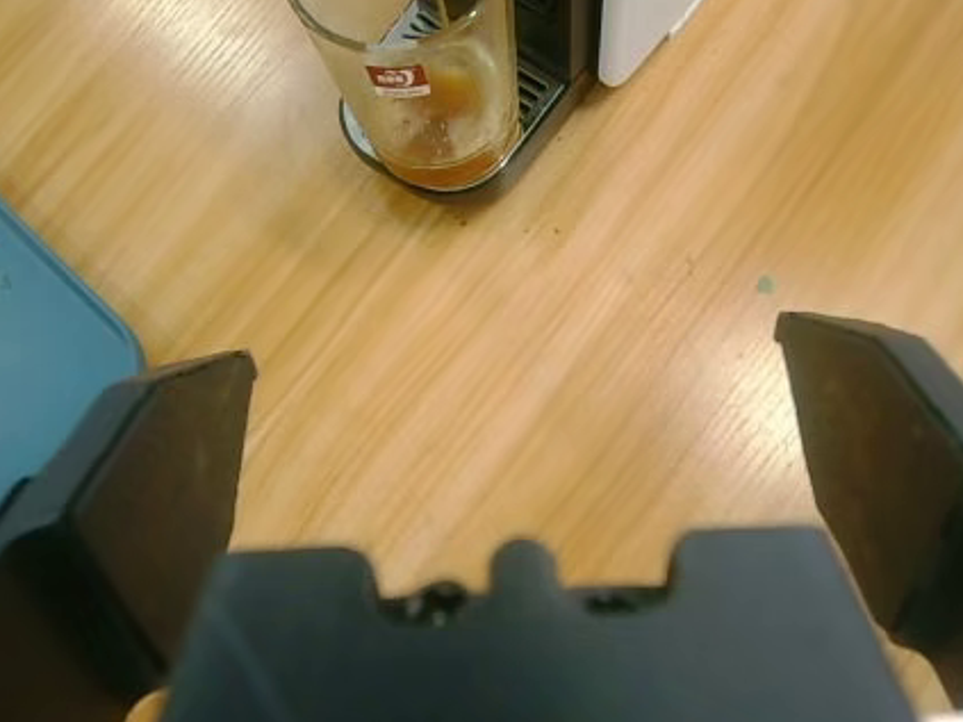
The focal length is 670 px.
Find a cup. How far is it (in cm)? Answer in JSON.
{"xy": [394, 21], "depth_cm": 29.9}
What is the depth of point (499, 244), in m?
0.302
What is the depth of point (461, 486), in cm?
27.9
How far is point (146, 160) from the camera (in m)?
0.323
